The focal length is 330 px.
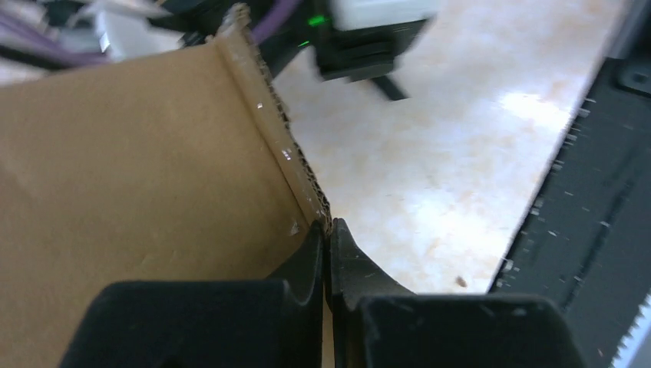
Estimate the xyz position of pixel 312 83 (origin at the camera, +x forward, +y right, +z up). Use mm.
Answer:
(351, -19, 106)

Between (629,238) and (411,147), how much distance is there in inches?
8.27

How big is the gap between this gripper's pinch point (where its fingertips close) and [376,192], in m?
0.201

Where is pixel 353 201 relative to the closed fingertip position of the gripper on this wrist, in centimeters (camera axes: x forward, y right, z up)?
(20.0, 2.4, 0.1)

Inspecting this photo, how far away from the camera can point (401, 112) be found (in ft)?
1.098

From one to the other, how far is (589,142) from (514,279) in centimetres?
14.5

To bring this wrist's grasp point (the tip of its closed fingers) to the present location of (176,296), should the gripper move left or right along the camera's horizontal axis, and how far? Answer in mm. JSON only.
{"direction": "left", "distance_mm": 16}

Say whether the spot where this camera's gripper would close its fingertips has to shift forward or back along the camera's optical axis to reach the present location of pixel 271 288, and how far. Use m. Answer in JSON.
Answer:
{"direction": "back", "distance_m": 0.114}

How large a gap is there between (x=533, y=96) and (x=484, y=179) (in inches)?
3.47

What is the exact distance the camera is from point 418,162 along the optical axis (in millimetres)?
334

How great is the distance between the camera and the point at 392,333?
0.036 metres

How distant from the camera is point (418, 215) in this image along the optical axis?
337 millimetres

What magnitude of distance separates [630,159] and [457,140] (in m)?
0.148

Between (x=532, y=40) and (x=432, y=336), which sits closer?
(x=432, y=336)

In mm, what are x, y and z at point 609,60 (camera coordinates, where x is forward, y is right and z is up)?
(295, 250, 111)

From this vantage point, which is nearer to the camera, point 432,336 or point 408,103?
point 432,336

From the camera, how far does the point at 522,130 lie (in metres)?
0.313

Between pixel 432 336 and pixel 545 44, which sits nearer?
pixel 432 336

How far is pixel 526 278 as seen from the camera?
31.7 cm

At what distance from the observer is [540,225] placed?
1.025 feet

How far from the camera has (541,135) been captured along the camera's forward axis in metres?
0.310

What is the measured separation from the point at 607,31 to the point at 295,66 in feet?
0.959

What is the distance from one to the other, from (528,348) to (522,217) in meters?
0.332

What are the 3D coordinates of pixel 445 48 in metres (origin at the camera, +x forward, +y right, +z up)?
(0.323, 0.112, 0.133)

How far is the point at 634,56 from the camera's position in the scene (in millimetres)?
286
